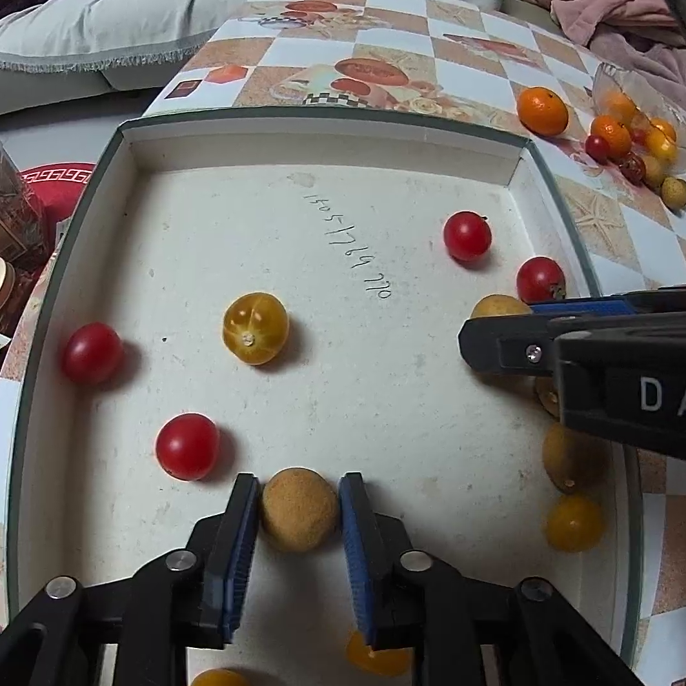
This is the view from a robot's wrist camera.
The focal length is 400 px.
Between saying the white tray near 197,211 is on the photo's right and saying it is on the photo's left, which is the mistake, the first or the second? the first
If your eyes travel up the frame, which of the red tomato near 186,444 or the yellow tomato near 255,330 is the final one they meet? the yellow tomato
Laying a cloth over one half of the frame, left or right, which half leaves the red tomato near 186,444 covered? left
